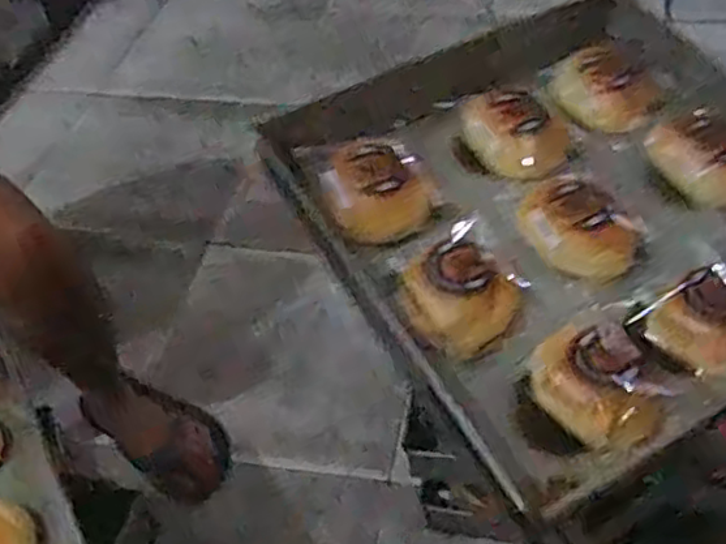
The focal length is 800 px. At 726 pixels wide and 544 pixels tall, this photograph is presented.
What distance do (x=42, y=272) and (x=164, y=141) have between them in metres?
0.63

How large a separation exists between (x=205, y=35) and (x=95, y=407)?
1.19 metres

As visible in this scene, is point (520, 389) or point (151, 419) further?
point (151, 419)

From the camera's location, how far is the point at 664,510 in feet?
3.12

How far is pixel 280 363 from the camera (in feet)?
4.13

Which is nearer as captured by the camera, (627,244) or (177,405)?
(627,244)

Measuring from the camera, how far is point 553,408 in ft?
1.84

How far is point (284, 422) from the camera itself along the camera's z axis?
3.888ft

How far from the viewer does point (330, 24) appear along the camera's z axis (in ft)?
6.62

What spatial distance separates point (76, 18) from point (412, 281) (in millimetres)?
1607

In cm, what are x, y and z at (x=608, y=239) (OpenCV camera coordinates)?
(19.8, -2.6, 63.3)

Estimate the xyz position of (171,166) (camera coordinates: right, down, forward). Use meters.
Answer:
(-0.368, -0.206, 1.599)

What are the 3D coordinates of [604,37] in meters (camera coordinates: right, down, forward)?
(0.240, -0.234, 0.777)

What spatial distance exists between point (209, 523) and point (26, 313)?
343 mm

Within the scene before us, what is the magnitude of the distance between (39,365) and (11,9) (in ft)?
3.74

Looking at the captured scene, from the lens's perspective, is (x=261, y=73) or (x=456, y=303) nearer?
(x=456, y=303)

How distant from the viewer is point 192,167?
1569mm

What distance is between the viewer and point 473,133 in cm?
73.8

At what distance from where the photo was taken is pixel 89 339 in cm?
106.5

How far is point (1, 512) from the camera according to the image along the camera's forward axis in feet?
2.23

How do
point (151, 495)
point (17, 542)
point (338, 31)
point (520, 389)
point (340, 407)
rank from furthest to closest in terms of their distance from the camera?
point (338, 31), point (340, 407), point (151, 495), point (17, 542), point (520, 389)

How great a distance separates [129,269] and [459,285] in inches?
41.19

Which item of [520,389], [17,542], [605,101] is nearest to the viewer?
[520,389]
